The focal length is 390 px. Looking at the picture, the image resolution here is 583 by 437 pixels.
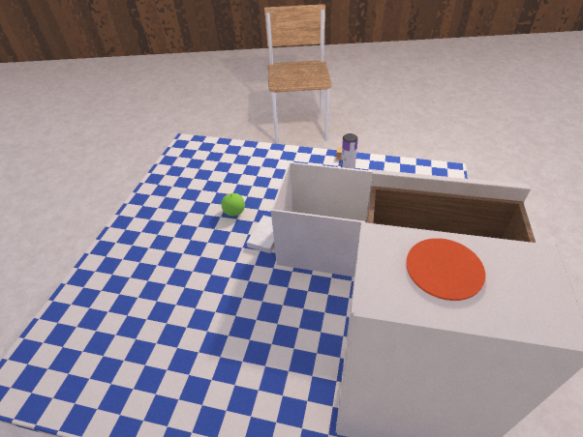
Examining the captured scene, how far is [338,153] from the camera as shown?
1.43 metres

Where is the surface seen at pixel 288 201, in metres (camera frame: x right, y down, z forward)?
(-0.010, -0.050, 1.131)

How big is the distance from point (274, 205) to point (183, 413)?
0.51 m

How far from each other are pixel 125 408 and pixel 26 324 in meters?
1.47

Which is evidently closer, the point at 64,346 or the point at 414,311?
the point at 414,311

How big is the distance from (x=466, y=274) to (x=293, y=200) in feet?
2.43

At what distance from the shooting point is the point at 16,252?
229.7 centimetres

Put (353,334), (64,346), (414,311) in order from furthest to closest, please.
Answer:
(64,346)
(353,334)
(414,311)

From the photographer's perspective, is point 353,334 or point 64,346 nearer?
point 353,334

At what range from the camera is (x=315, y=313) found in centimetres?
99.9

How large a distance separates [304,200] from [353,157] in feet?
0.97

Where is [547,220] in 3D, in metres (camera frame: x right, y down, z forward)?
(1.543, 0.014, 2.301)

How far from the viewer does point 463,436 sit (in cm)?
66.8

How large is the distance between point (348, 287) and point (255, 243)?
0.989 feet

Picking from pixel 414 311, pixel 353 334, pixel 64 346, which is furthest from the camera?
pixel 64 346

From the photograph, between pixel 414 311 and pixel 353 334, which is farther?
pixel 353 334

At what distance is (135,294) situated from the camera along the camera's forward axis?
106.5 cm

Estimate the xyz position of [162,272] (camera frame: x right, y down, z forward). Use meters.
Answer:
(-0.370, 0.154, 1.115)

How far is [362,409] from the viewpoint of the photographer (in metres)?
0.67

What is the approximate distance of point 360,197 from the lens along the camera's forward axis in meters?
1.12

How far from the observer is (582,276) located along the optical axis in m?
2.02

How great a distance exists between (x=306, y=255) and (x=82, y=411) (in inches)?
24.56

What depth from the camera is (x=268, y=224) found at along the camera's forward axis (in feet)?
3.93
